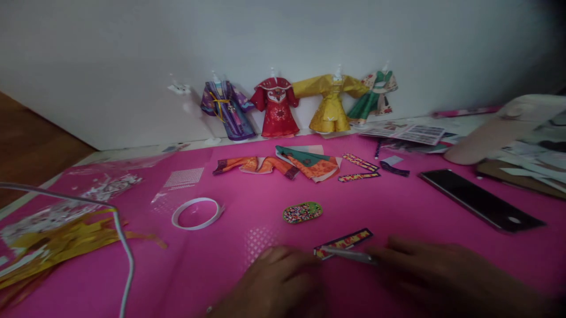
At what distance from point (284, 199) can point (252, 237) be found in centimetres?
10.2

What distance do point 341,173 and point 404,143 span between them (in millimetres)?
244

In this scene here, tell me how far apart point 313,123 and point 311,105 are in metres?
0.089

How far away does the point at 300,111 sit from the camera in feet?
1.706

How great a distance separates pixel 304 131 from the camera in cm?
56.3

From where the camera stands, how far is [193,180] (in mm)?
356

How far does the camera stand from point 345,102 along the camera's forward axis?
1.760 feet

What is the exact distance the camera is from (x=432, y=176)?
1.042ft

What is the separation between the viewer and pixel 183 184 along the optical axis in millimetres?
347

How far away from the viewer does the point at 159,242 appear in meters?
0.234

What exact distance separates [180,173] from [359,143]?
557mm

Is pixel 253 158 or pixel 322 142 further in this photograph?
pixel 322 142

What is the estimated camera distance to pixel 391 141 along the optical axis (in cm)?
45.9

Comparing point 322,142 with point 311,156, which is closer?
point 311,156

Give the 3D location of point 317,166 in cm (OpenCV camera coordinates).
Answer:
(8.2, 2.1, 37.7)

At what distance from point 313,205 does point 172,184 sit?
0.353 meters

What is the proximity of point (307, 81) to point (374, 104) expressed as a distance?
0.864ft

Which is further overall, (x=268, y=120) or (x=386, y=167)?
(x=268, y=120)

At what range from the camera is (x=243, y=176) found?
0.362m

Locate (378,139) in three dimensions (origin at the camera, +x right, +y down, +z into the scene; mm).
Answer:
(317, -99, 483)

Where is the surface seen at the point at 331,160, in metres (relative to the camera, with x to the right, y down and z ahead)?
(0.117, -0.002, 0.369)

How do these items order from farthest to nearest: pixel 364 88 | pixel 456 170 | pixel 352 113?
pixel 352 113 → pixel 364 88 → pixel 456 170

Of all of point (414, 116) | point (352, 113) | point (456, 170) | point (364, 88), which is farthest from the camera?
point (414, 116)
